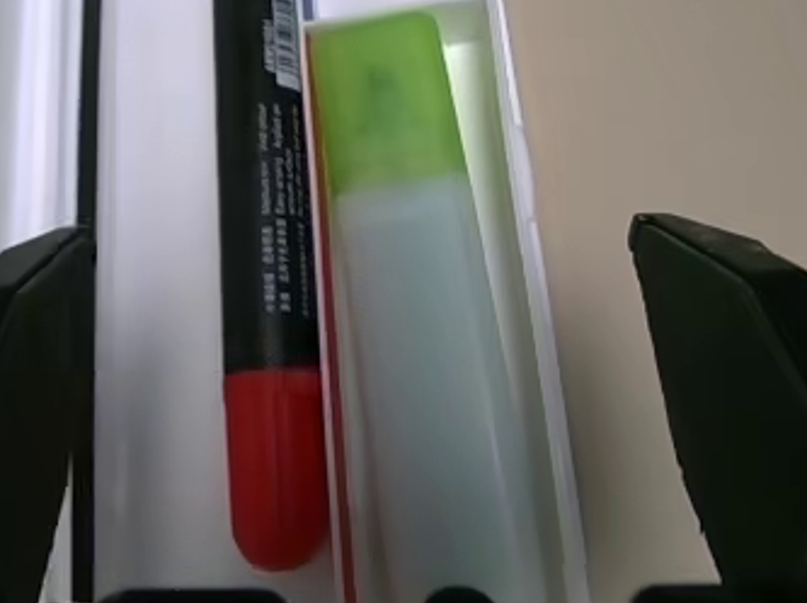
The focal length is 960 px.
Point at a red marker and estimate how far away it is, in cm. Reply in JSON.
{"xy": [270, 265], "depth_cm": 17.0}
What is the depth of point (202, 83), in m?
0.20
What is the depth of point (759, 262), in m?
0.10
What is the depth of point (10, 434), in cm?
9.6
